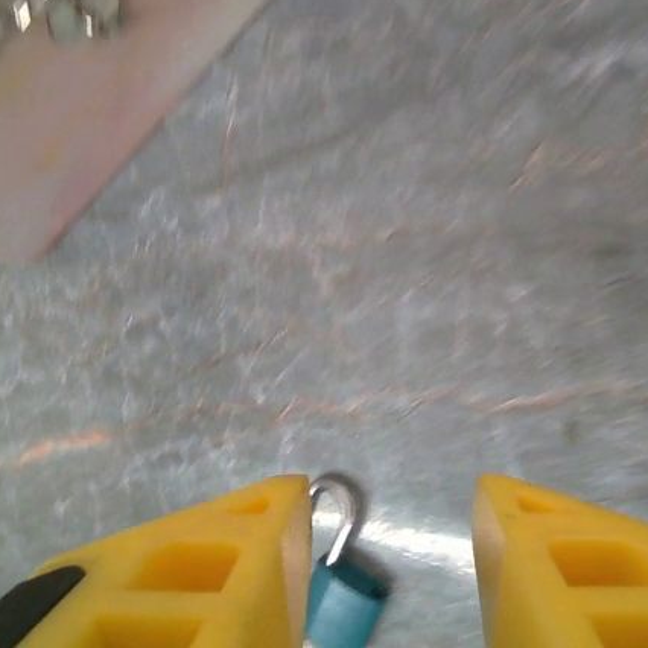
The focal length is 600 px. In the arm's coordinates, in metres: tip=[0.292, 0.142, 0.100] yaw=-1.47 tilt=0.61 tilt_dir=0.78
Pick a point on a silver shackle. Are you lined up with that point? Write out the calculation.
Silver shackle: pixel (341, 498)
Going straight down, the gripper lands at: (513, 401)
Error right in the picture ≈ -0.056 m
Error up in the picture ≈ -0.036 m
Picture right, in the arm's axes = (cos(yaw), sin(yaw)) = (cos(-1.47), sin(-1.47)) = (0.101, -0.995)
Picture up, in the arm's axes = (-sin(yaw), cos(yaw)) = (0.995, 0.101)
Move = error right × picture right + error up × picture up = -0.056 × (0.101, -0.995) + (-0.036) × (0.995, 0.101) = (-0.041, 0.052) m
Goal = tip + move = (0.292, 0.142) + (-0.041, 0.052) = (0.251, 0.194) m
Distance to move = √((-0.041)² + 0.052²) = 0.066 m
Lined up (within 0.02 m)? 0.066 ≥ 0.02, so no
